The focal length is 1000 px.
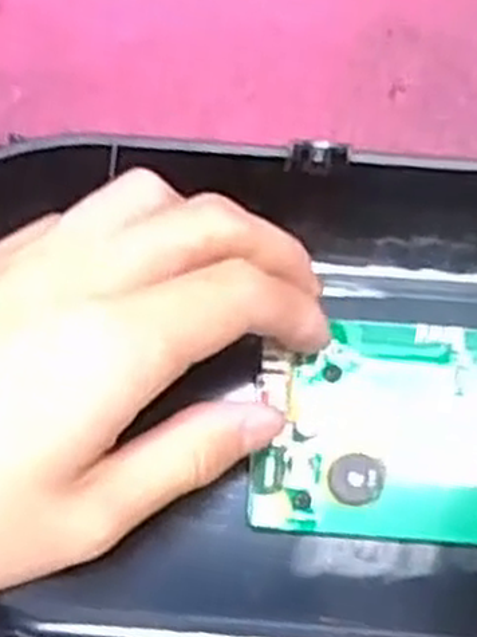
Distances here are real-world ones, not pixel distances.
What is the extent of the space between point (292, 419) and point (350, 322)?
0.032 meters

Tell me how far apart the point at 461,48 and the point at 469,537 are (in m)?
0.148

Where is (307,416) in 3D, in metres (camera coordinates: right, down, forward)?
(0.019, 0.028, 0.281)

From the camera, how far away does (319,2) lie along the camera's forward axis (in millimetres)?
320

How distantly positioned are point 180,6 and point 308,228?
0.261ft

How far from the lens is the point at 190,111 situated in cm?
31.2

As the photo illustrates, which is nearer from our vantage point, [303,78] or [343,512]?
[343,512]

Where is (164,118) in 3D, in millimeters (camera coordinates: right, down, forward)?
(-23, -60, 310)

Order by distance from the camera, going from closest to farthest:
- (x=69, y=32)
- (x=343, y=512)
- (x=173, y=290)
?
(x=173, y=290)
(x=343, y=512)
(x=69, y=32)

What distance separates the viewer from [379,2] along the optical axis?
321mm

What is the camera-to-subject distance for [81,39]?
316 mm

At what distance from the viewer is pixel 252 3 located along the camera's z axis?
32.0 cm

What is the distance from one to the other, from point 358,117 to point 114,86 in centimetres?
7.5

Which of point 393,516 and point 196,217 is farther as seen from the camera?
point 393,516

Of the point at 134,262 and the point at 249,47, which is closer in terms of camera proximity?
the point at 134,262

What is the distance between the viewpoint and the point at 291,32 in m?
0.319

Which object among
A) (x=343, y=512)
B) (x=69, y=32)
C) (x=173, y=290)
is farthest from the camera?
(x=69, y=32)

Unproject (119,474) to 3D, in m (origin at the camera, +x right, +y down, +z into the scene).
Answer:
(-0.027, 0.036, 0.228)

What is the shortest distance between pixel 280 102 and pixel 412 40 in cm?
4.4

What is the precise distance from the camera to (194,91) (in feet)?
1.030

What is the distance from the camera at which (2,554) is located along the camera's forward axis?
215 millimetres

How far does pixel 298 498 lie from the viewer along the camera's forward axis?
27.4 cm

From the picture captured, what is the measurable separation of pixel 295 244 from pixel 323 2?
0.302ft
